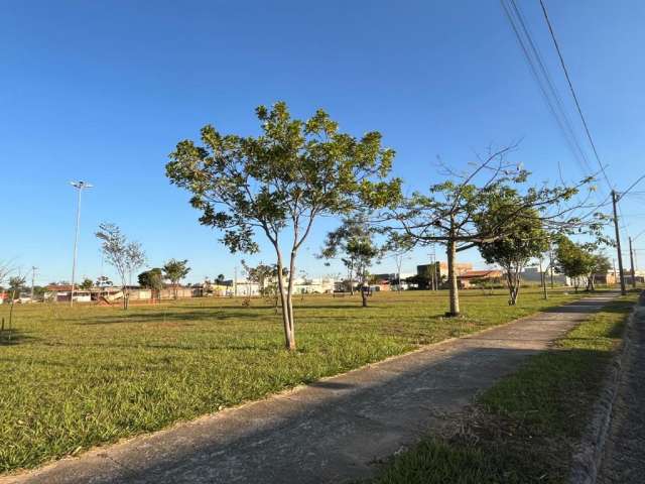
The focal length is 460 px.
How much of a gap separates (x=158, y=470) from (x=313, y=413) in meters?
1.93

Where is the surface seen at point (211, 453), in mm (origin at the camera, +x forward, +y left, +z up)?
(4016, 971, -1841)

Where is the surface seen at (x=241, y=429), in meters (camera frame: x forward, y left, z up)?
(4.68, 0.82, -1.90)

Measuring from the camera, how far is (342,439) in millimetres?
4289

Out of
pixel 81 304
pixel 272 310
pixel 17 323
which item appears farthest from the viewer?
pixel 81 304

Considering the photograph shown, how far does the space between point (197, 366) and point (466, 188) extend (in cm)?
1193

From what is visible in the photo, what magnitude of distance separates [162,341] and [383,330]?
20.2 feet

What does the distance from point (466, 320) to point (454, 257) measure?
2663 mm

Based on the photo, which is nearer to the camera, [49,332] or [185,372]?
[185,372]

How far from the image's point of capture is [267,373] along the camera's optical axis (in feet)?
23.4

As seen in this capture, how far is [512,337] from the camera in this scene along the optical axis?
11.7 metres

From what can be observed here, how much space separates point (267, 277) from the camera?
29172mm

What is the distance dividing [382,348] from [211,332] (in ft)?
21.8

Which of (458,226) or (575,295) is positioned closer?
(458,226)

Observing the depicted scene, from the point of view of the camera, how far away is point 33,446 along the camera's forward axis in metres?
4.15

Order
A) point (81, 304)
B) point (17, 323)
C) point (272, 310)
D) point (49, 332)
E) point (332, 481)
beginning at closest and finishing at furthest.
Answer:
1. point (332, 481)
2. point (49, 332)
3. point (17, 323)
4. point (272, 310)
5. point (81, 304)

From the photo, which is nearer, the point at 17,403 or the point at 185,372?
the point at 17,403

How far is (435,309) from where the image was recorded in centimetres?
2441

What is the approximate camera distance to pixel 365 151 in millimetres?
9695

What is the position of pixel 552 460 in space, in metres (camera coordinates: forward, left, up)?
(3.67, -1.83, -1.74)

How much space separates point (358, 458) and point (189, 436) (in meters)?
1.73

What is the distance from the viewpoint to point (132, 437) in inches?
175

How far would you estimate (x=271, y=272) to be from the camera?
27.6m
